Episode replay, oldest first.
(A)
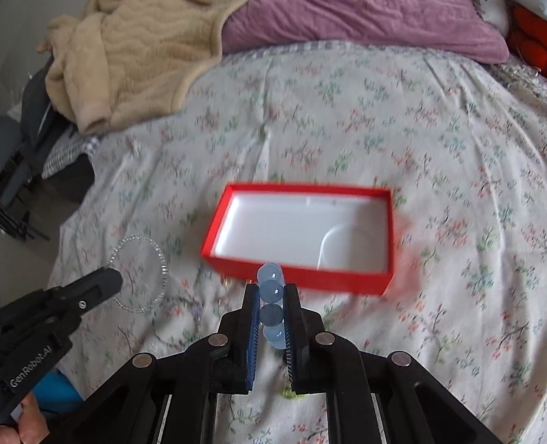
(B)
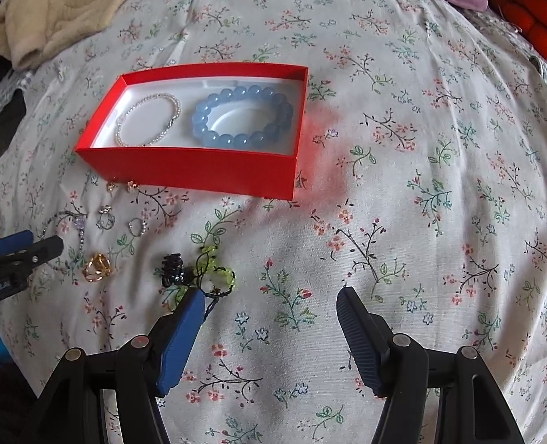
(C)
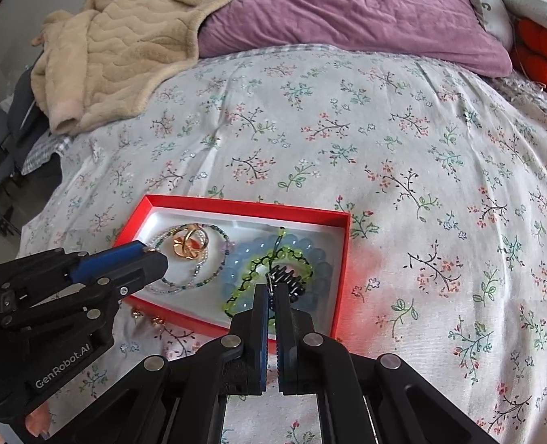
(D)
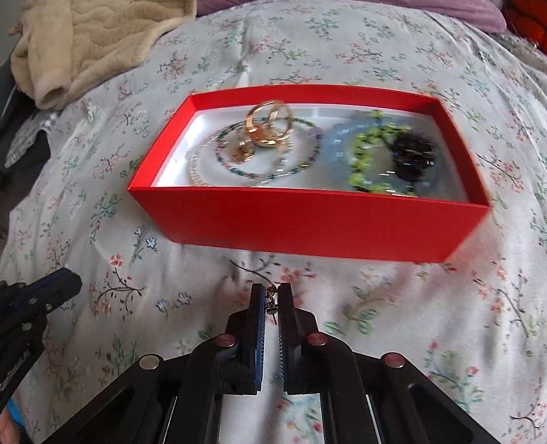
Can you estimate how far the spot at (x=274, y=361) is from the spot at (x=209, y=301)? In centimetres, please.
5.2 cm

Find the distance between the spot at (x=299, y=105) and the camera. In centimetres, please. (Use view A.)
38.4 cm

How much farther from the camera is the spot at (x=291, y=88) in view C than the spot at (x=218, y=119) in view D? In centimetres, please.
15.8 cm

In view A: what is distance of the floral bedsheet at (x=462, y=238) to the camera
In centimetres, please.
22.7 cm

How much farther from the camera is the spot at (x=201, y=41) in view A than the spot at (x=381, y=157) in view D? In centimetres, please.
38.8 cm

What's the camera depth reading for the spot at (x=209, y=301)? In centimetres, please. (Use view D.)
13.9 cm

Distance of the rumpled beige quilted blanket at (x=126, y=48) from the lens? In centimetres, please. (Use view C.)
47.3 cm

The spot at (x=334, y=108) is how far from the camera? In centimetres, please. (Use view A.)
36.8 cm

